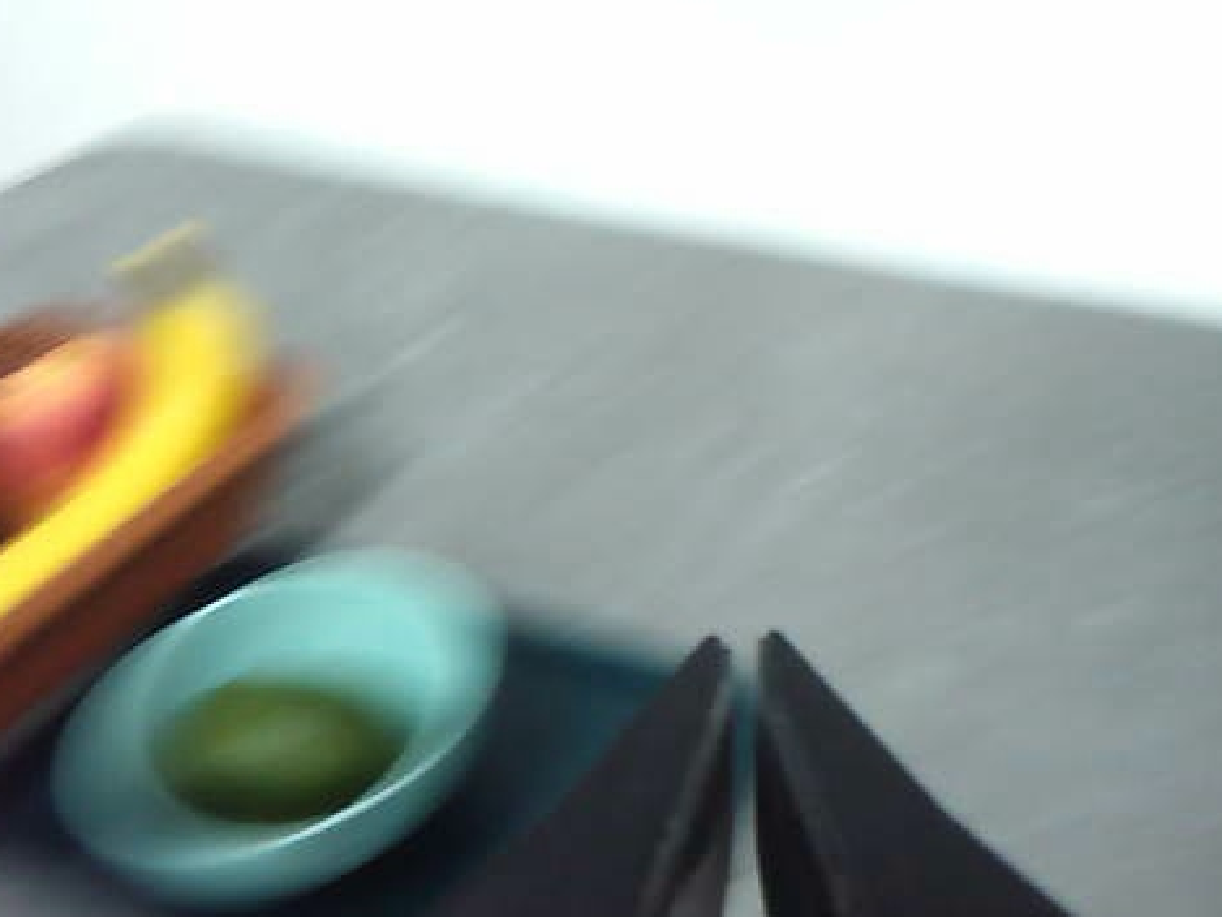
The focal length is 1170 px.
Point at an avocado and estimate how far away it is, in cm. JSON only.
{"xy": [256, 748], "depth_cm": 38.9}
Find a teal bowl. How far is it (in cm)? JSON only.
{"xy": [394, 631], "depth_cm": 43.7}
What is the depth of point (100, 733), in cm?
38.6
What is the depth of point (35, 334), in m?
0.595
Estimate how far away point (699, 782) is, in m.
0.091
